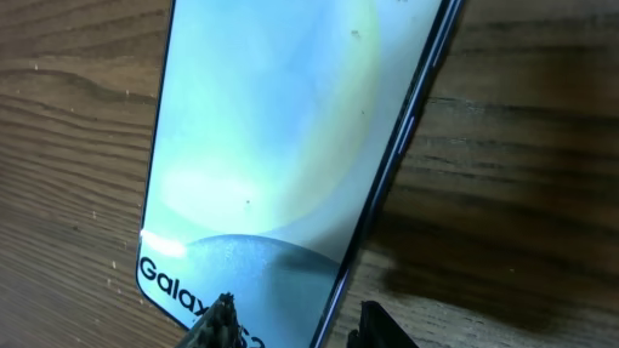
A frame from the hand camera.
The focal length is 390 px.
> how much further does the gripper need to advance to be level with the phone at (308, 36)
Looks like 1.1in.
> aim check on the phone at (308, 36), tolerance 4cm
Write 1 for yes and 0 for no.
0
